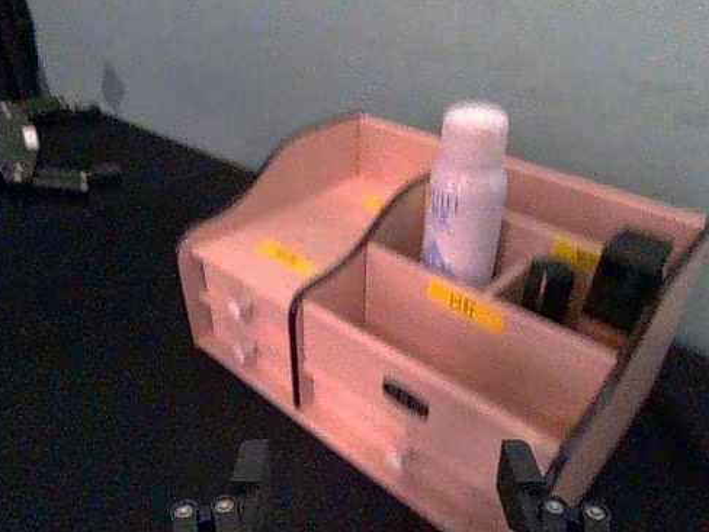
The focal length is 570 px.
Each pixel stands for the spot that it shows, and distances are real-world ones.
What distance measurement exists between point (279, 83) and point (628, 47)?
0.36 metres

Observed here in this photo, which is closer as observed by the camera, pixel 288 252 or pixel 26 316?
pixel 288 252

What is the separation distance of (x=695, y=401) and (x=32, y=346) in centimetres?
48.2

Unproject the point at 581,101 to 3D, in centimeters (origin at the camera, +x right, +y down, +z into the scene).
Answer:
(17.2, -12.5, 43.1)

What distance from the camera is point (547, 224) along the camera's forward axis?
0.39m

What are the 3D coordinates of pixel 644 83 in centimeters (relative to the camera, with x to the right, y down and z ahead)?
(20.3, -12.8, 39.8)

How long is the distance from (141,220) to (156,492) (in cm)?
34.7

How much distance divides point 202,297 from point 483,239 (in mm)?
204

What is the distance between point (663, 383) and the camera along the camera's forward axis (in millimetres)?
402

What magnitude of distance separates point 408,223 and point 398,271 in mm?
52

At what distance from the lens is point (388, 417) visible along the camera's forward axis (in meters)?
0.32

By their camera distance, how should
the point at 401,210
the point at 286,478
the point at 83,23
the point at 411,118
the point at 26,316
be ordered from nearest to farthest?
the point at 286,478 → the point at 401,210 → the point at 26,316 → the point at 411,118 → the point at 83,23

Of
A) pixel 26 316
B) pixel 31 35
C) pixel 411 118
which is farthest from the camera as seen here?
pixel 31 35

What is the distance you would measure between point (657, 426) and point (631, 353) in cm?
14.2

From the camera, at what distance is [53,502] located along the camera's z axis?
12.63 inches

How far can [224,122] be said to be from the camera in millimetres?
724

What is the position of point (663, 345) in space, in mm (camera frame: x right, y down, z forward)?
(188, 48, 344)

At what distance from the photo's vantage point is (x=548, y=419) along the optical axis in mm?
312

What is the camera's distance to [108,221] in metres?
0.60

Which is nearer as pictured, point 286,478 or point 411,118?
point 286,478

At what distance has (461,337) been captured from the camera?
0.33 m

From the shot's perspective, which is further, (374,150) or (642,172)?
(374,150)

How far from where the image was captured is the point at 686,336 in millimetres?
454
